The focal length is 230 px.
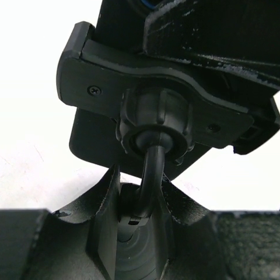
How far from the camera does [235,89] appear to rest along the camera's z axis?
4.21 inches

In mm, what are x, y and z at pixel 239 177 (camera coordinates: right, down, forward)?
(140, 53, 318)

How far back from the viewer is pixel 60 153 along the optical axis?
278mm

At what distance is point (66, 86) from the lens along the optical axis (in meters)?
0.107

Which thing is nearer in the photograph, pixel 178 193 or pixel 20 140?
pixel 178 193

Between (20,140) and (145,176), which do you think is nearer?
(145,176)

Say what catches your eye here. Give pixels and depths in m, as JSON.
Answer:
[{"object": "dark phone", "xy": [90, 140], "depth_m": 0.150}]

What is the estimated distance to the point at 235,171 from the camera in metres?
0.322

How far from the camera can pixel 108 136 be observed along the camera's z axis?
0.145 metres

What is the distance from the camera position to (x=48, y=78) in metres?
0.322

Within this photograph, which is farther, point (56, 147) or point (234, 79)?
point (56, 147)

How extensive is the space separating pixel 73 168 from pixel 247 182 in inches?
9.24

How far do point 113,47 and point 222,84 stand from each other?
5.4 centimetres

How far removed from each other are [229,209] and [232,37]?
0.869ft

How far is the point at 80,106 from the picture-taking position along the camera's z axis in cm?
11.8

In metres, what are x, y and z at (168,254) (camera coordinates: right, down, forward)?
(0.008, 0.031, 0.062)

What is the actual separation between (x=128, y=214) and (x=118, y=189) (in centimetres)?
1.4

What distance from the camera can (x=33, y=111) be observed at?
0.295 meters
